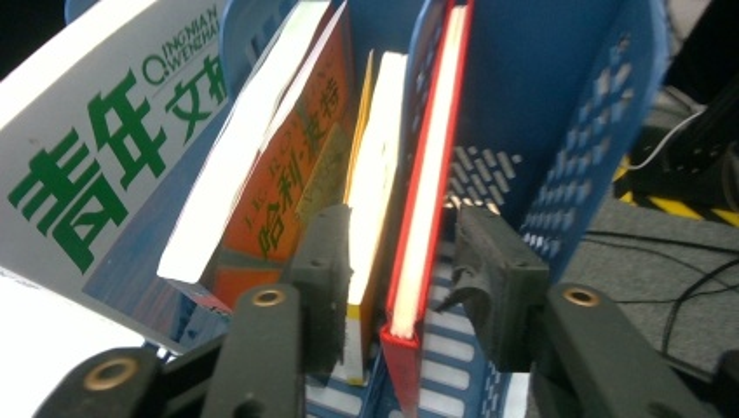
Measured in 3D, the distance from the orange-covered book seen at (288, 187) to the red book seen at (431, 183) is 3.3 inches.
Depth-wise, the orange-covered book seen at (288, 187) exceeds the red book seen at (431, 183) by 2.4 inches.
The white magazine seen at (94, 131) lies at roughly 6.9 inches from the camera.
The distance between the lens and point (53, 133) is 6.2 inches.
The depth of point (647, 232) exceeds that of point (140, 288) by 33.0 inches.
